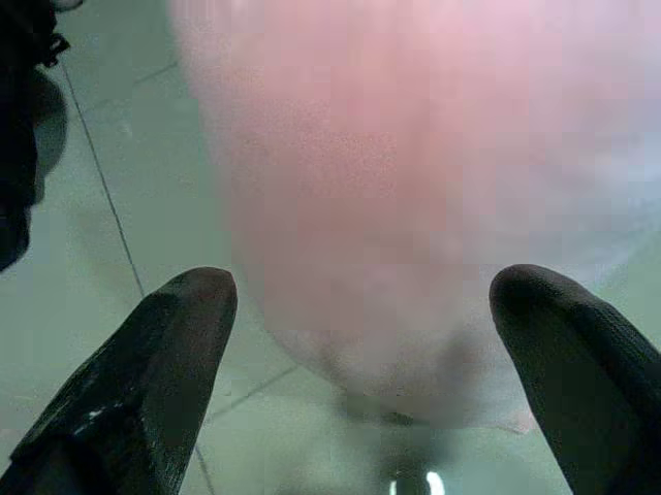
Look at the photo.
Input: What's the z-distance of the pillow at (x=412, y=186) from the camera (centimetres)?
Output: 16.6 centimetres
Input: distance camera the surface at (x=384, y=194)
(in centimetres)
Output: 17.3 centimetres
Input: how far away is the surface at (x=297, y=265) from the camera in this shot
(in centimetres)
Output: 23.5 centimetres
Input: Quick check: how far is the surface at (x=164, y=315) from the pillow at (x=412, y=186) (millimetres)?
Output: 117 millimetres
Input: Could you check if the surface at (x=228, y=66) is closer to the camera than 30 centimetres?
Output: Yes
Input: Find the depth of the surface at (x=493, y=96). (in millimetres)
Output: 142 millimetres
